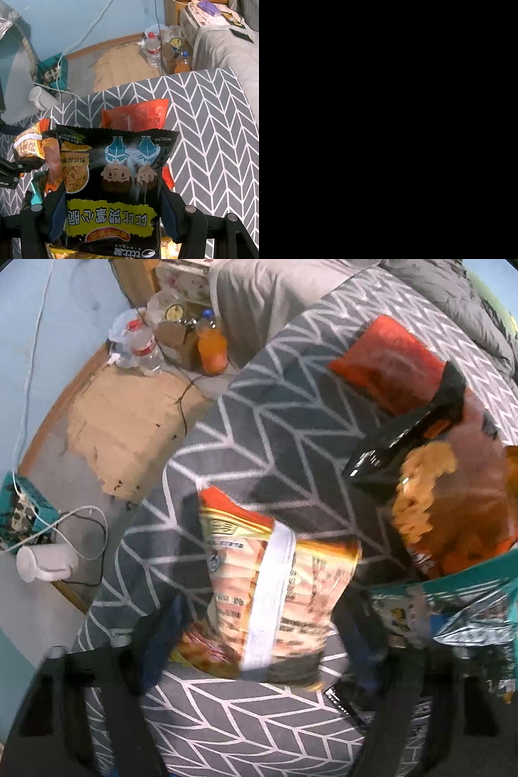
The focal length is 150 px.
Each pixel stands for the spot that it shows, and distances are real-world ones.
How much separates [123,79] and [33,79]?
0.75 m

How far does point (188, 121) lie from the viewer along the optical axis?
221 mm

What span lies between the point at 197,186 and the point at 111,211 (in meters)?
0.16

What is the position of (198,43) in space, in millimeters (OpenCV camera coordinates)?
(387, -472, 686)

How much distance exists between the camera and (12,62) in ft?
2.66

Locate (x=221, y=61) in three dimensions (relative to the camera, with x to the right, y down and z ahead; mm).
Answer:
(424, -310, 561)

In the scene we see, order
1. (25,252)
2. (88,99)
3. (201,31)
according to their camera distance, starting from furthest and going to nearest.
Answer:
(201,31) → (88,99) → (25,252)

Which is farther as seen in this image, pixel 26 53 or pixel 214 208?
pixel 26 53

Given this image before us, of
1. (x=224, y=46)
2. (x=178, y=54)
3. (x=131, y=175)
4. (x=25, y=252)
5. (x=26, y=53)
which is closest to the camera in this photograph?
(x=25, y=252)

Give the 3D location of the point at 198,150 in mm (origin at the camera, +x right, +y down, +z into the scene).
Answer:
(101, 30, 206)

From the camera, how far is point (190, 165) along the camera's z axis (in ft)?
0.66

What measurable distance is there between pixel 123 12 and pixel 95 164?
1.23 metres

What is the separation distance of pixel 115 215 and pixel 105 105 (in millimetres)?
195

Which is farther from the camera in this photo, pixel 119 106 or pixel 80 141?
pixel 119 106

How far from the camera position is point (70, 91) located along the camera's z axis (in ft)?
3.71

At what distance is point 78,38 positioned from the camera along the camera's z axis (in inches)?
41.76

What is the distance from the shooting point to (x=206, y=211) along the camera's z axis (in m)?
0.18

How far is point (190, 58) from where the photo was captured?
2.508 feet

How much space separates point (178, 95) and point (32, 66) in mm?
1222

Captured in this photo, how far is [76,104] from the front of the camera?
10.32 inches

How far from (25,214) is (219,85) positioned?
11.68 inches

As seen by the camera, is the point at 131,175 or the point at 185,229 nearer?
the point at 185,229

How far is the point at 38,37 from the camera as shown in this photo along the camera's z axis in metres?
0.91
